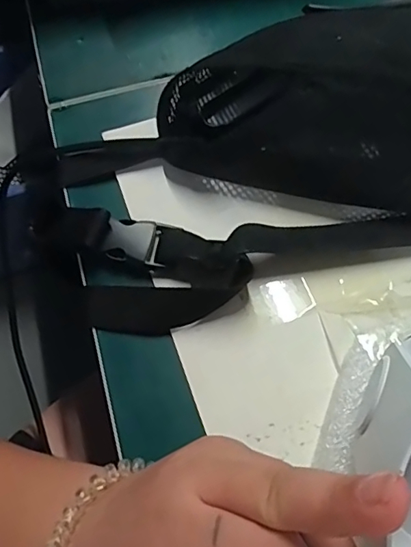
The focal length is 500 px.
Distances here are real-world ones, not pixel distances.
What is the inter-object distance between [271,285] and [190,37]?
22.9cm

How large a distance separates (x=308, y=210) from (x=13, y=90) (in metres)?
0.892

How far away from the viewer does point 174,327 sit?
287 millimetres

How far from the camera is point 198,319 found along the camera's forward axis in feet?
0.948

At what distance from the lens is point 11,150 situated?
1105mm

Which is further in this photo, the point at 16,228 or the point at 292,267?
the point at 16,228

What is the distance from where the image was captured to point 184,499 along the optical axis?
16.7 cm

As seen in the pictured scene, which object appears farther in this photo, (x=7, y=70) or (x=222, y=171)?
(x=7, y=70)

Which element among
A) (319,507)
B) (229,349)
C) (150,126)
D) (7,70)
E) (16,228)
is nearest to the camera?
(319,507)

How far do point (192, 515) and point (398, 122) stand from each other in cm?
23.8

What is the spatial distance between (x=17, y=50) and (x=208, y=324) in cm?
105.4

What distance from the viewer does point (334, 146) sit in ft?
0.970

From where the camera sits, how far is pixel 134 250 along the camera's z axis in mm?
299

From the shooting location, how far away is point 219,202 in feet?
1.069

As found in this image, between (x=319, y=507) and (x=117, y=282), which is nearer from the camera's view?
(x=319, y=507)

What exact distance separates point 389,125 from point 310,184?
59 millimetres

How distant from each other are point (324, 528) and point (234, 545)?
2.9 cm

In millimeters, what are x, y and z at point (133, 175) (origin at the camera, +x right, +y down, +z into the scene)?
(-49, -67, 336)

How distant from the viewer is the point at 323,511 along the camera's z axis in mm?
142

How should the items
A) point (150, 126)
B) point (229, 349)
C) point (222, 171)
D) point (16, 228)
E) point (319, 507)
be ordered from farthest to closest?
point (16, 228) → point (150, 126) → point (222, 171) → point (229, 349) → point (319, 507)

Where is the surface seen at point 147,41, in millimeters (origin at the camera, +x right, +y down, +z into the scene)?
(-47, -187, 389)

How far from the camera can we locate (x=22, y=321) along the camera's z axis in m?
1.035

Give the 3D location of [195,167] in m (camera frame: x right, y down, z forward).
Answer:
(-0.007, -0.071, 0.326)
